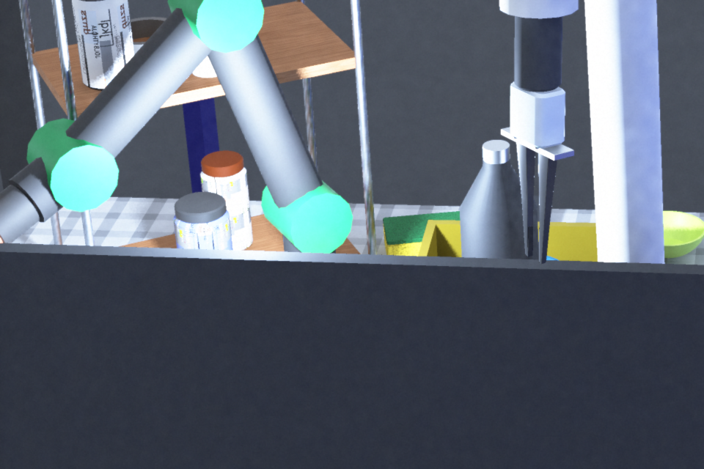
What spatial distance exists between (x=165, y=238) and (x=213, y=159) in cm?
15.5

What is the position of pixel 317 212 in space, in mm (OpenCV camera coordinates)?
(-42, -26, 2550)

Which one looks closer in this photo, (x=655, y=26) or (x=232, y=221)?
(x=655, y=26)

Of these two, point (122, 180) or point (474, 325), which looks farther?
point (122, 180)

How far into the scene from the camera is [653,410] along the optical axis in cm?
220.4

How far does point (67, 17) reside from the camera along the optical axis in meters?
6.185

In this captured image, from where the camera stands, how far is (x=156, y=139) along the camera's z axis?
5.373 m

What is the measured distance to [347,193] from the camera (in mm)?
5024

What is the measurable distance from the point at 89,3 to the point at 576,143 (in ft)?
9.178

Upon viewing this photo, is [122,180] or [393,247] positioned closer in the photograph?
[393,247]

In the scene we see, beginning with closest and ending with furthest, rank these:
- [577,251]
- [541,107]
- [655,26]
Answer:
[541,107]
[655,26]
[577,251]

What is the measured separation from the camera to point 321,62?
2.615m

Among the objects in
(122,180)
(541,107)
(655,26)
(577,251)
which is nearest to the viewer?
(541,107)

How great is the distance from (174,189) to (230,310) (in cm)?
288.3

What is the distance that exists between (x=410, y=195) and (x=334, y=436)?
2722 millimetres

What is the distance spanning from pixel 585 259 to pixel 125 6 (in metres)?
0.668

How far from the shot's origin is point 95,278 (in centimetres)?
225.9

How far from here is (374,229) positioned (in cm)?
272.9

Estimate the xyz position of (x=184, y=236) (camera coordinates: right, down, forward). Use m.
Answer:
(-0.212, 0.002, 2.695)

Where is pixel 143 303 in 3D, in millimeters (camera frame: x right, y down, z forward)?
(-222, 74, 2263)

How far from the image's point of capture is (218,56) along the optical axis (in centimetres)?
243.8

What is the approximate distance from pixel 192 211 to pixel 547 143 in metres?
0.822

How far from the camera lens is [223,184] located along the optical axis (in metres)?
2.770
